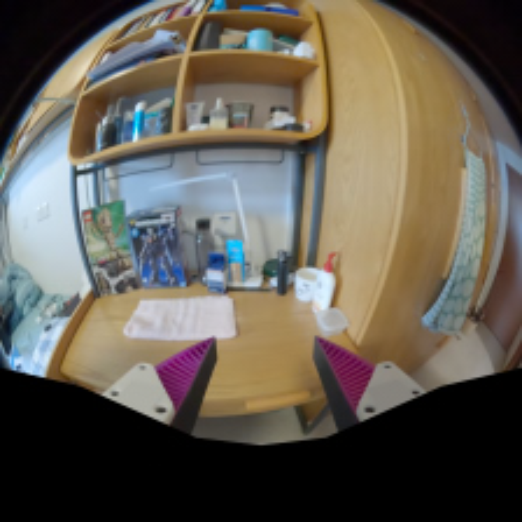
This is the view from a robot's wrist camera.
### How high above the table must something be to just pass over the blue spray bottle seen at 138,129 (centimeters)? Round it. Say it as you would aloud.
Sixty-eight centimetres.

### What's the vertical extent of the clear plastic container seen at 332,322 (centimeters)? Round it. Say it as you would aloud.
Four centimetres.

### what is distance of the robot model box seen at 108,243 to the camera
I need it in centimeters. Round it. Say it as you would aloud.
Sixty-one centimetres.

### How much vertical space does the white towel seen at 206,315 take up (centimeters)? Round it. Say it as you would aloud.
Two centimetres.

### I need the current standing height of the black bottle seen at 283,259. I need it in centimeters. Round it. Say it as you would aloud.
Sixteen centimetres.

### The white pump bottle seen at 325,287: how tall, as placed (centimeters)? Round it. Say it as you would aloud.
Seventeen centimetres.

